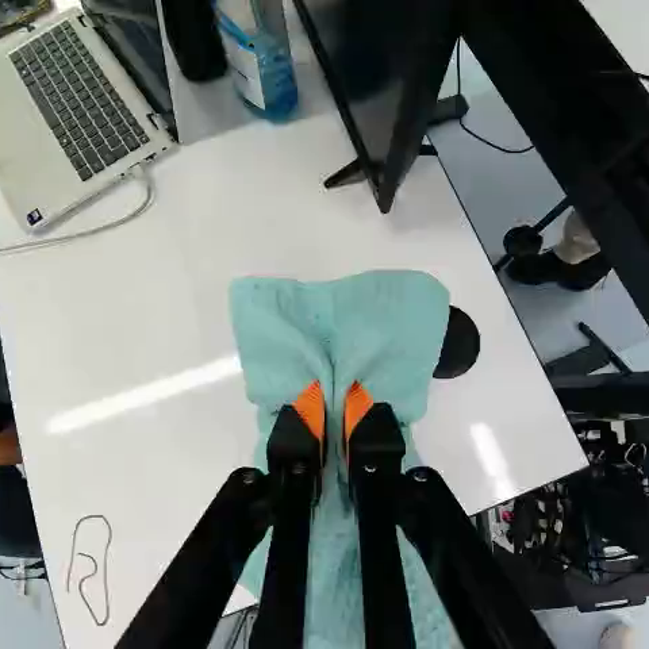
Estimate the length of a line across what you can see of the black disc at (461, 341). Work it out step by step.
Real span ~ 7.6 cm
Edges: (452, 378), (468, 315)
Apparent span = sqrt((468 - 452)**2 + (378 - 315)**2) = 65 px
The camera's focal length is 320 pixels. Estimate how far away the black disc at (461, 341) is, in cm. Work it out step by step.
Distance = focal length * real span / apparent span = 320 * 7.6 / 65 = 37.4 cm
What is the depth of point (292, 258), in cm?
39.9
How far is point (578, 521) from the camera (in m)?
0.872
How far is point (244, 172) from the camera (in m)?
0.423
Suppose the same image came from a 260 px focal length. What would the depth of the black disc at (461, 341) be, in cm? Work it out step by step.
Distance = focal length * real span / apparent span = 260 * 7.6 / 65 = 30.4 cm
